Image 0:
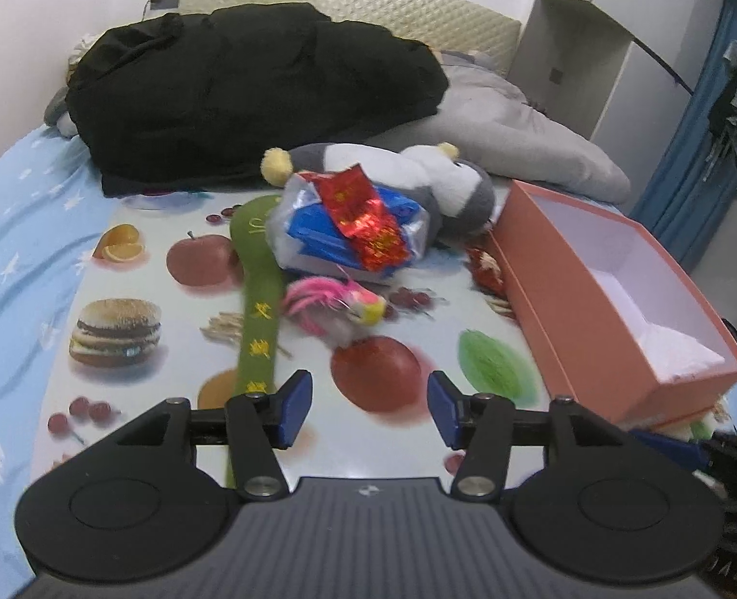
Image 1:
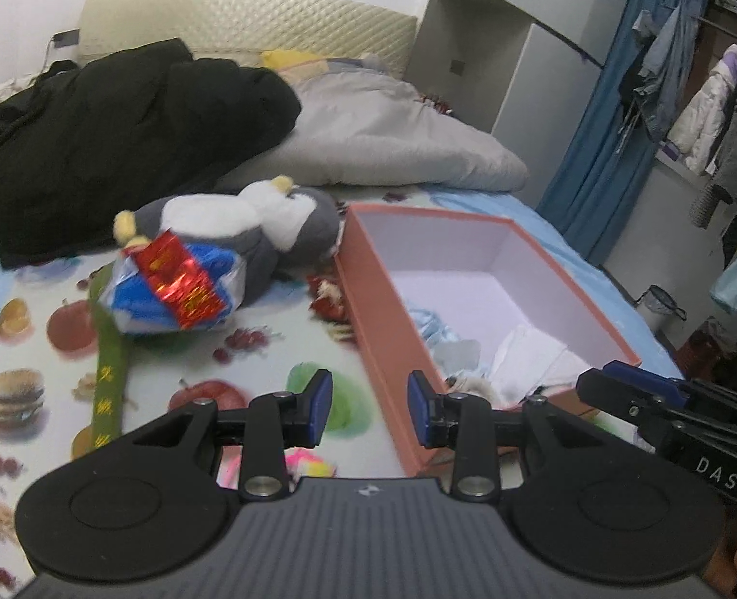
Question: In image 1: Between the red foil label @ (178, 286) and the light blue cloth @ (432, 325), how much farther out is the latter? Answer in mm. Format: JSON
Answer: {"answer_mm": 138}

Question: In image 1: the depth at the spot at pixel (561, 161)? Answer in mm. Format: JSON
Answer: {"answer_mm": 2112}

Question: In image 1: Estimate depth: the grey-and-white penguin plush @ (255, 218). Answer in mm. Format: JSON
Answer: {"answer_mm": 450}

